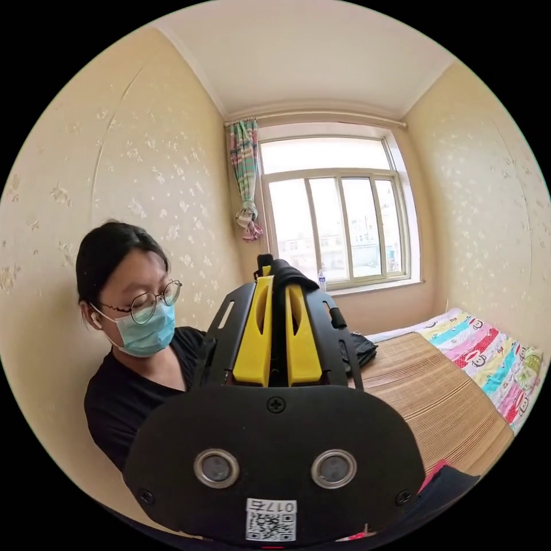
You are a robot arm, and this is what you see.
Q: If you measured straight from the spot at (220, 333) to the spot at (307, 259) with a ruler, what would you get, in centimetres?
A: 166.3 centimetres
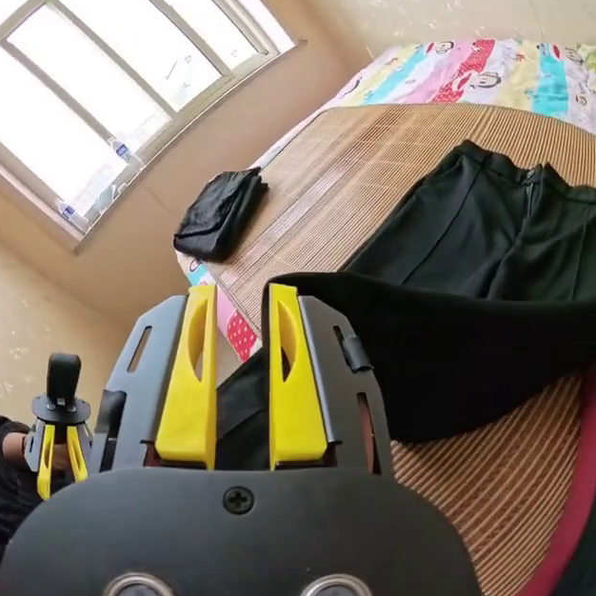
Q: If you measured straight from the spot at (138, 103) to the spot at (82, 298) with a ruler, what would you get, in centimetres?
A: 113.3 centimetres
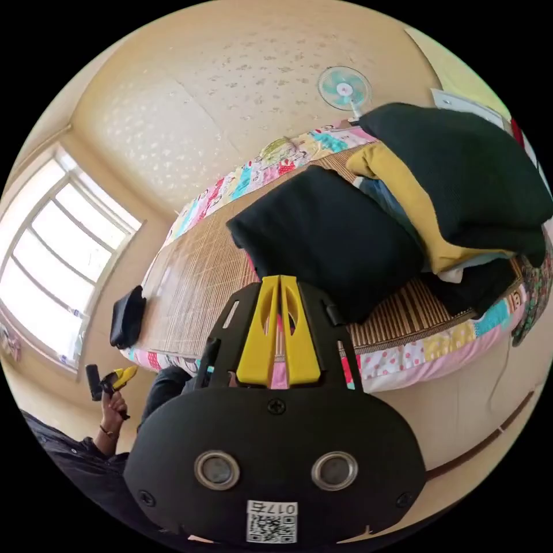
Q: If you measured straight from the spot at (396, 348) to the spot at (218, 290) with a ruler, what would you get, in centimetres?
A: 43.8 centimetres
